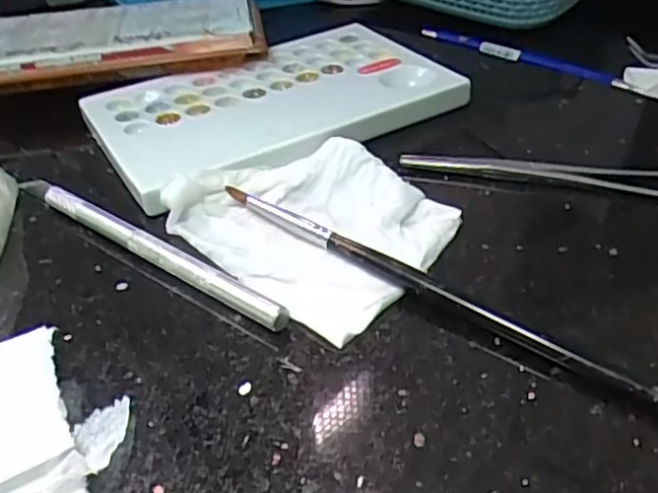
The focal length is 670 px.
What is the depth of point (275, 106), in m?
0.29
